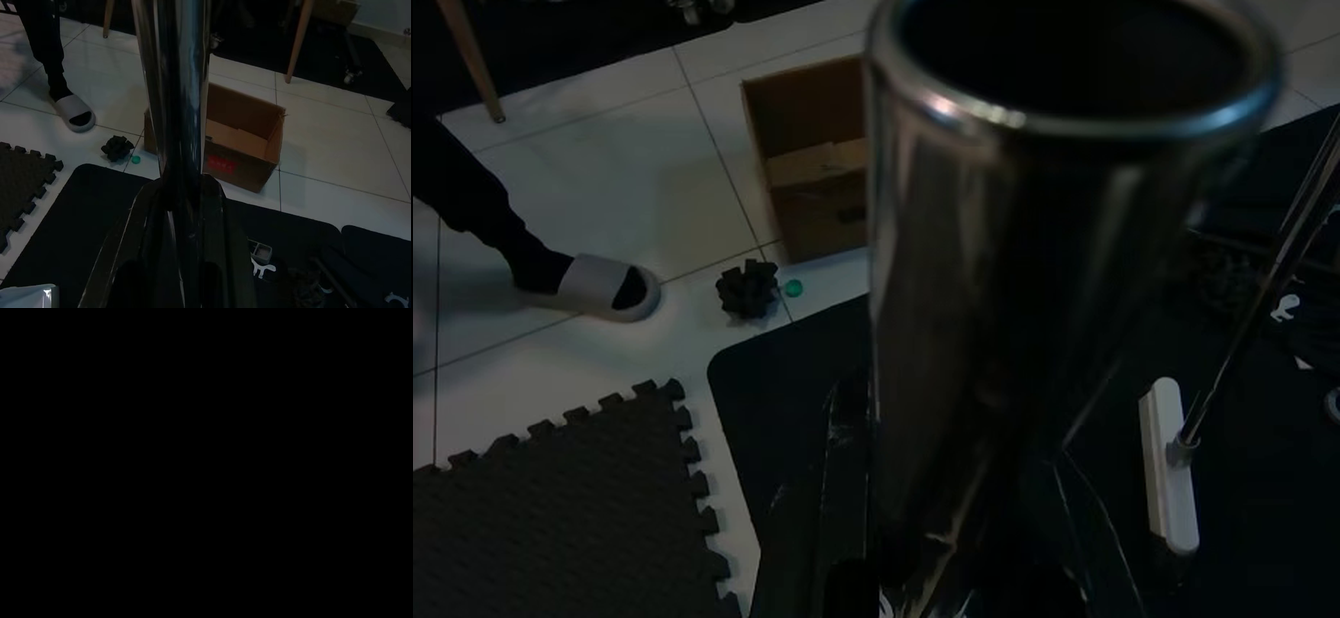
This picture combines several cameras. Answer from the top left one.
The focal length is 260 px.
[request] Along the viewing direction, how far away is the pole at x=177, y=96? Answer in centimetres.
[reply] Close to 7.1 cm.
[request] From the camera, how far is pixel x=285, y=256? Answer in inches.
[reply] Around 28.6 in.
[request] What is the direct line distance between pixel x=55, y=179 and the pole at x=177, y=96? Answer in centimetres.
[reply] Somewhere around 82.1 cm.
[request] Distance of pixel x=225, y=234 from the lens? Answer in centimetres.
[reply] 7.0 cm, roughly.
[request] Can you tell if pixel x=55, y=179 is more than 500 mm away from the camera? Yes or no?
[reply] yes
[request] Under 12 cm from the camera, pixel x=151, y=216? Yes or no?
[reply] yes
